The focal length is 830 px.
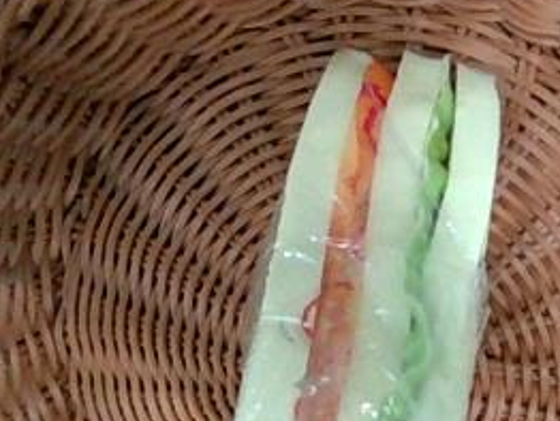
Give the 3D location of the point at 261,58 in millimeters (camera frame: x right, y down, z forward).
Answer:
(-4, -45, 255)

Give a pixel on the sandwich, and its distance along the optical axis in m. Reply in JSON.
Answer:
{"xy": [360, 385], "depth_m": 0.173}

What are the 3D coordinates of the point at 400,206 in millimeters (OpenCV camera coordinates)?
(28, -1, 193)

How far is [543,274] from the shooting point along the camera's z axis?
0.238 meters

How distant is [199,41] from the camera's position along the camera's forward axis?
0.257 m

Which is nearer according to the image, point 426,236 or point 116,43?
point 426,236

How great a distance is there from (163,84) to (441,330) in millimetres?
129

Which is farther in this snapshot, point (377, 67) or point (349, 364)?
point (377, 67)

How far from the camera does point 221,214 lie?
0.268m

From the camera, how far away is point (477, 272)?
193 millimetres

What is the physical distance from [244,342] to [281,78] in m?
0.085

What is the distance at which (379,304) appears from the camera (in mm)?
181

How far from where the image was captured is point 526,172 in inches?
9.29

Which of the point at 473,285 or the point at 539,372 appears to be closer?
the point at 473,285

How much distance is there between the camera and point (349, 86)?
21.2 centimetres

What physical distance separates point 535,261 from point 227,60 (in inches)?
4.32

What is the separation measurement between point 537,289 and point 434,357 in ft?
0.248

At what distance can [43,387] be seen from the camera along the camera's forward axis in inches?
11.64
